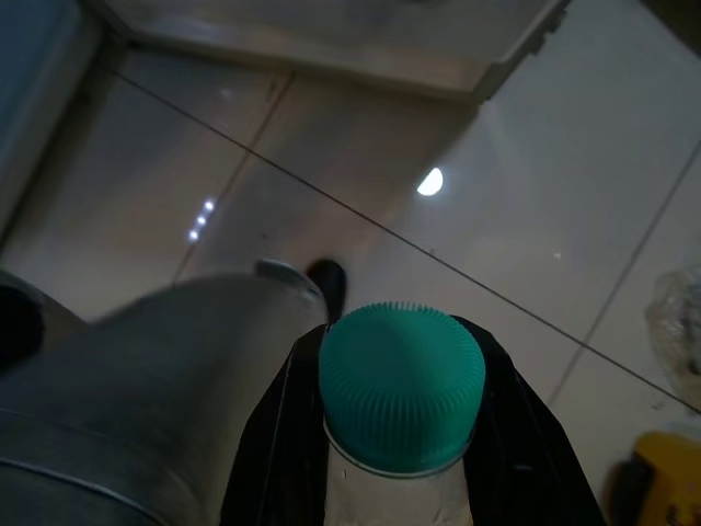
Is the point at (610, 327) out past 51 centimeters from the camera? yes
How far into the scene is the green-capped bottle located at (401, 385), counting from the camera (centimetres)? Answer in a sentence. The range from the camera to the green-capped bottle located at (401, 385) is 7.0 centimeters.
What distance separates the point at (368, 335) from the camera (centimetres)? Tell me briefly. The scene depth at the point at (368, 335) is 7.9 centimeters.
the point at (285, 112) or the point at (393, 364) nearer to camera
Answer in a sentence. Looking at the point at (285, 112) and the point at (393, 364), the camera sits closer to the point at (393, 364).
Guess how far the point at (692, 194) is from the lens. Measure in centimetres. Answer in a sentence. The point at (692, 194) has a depth from the camera of 64.3 centimeters.
Quick check: how far is the point at (470, 382) from the point at (610, 327) (centimetres)? Answer in a sentence. As the crow flies, the point at (470, 382) to the point at (610, 327) is 68.3 centimeters.
what's the real distance the green-capped bottle located at (401, 385) to the point at (393, 364)
Measure in centimetres. Answer in a sentence. Taking depth into account, the green-capped bottle located at (401, 385) and the point at (393, 364) are 0.4 centimeters apart.
The point at (285, 112) to the point at (272, 147), how far (centimetres)? Answer in a sentence. The segment joining the point at (285, 112) and the point at (272, 147) has a length of 5.6 centimeters.
